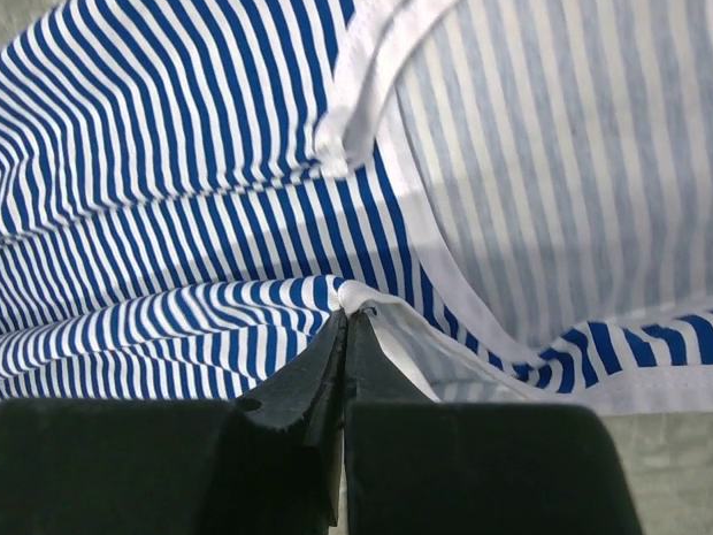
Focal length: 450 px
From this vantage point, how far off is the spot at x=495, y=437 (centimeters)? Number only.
3.2
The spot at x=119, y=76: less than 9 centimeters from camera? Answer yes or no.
no
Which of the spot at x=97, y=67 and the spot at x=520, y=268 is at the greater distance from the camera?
spot at x=97, y=67
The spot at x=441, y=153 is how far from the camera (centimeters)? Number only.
17.3
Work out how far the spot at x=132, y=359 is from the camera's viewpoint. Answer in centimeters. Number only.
26.9
